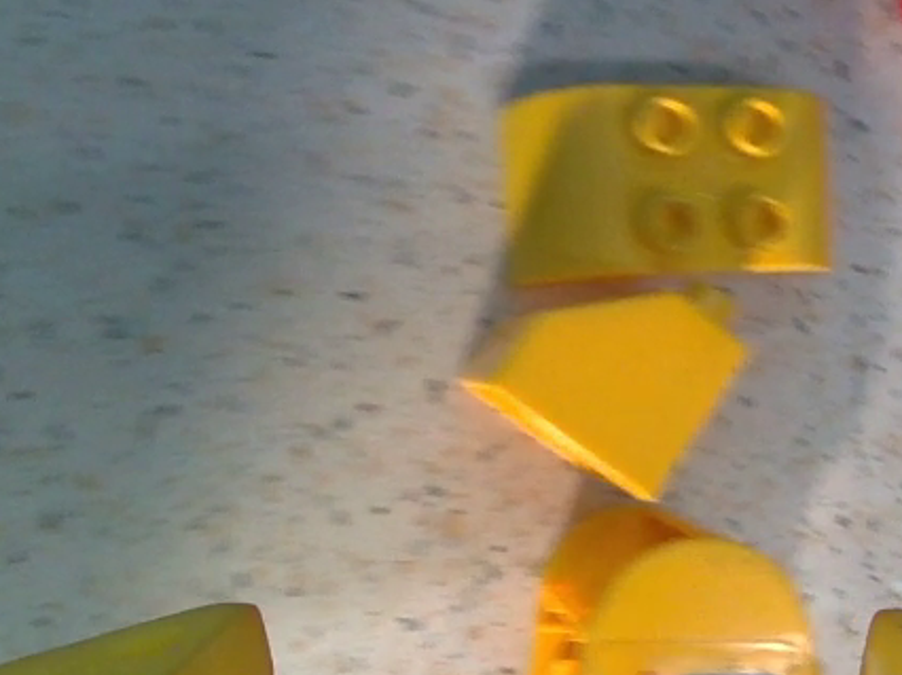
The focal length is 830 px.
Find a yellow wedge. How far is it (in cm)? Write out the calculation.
Pixel: (606, 384)
Edges: (545, 311), (711, 420)
Size in the image = √((711 - 545)² + (420 - 311)²) = 199 px
Actual size ≈ 3.1 cm
Distance = focal length × actual size / size in the image = 830 × 3.1 / 199 = 12.9 cm
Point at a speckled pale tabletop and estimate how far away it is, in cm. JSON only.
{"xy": [151, 267], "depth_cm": 13.7}
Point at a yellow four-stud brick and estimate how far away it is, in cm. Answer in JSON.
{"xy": [661, 183], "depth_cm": 13.6}
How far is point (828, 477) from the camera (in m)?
0.17
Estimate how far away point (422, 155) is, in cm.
14.7
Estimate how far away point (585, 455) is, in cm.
12.4
